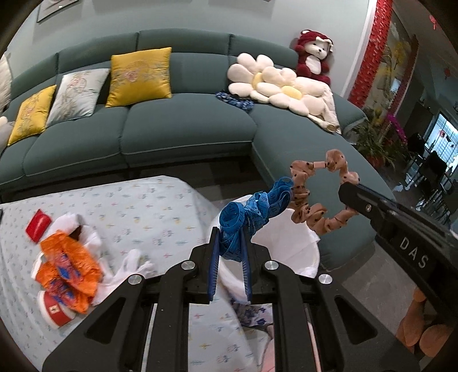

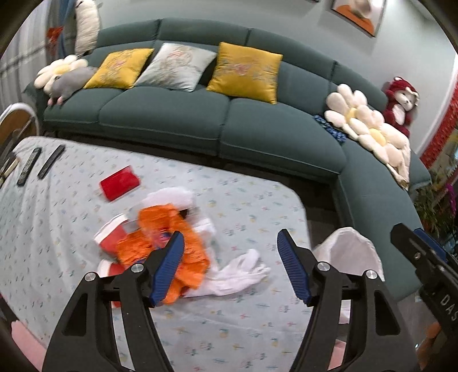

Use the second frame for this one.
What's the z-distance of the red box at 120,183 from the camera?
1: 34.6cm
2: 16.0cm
1

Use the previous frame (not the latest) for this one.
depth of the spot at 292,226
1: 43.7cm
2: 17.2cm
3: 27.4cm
1

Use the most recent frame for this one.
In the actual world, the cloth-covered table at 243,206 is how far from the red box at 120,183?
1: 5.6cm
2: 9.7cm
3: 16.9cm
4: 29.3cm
4

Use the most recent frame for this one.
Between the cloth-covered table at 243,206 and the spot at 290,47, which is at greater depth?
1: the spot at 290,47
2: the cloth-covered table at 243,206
1

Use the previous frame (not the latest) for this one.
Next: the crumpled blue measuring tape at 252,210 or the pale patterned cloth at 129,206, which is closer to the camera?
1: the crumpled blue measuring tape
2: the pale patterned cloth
1

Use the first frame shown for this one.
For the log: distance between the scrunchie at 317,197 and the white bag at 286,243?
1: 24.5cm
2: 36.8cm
1

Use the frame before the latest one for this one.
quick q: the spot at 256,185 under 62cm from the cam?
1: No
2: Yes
1

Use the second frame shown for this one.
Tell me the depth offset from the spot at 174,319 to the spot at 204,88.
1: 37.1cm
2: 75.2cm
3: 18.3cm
2

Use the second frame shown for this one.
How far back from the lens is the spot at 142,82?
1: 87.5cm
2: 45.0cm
1

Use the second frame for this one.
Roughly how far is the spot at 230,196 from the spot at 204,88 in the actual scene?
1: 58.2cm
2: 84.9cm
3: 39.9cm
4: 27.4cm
2

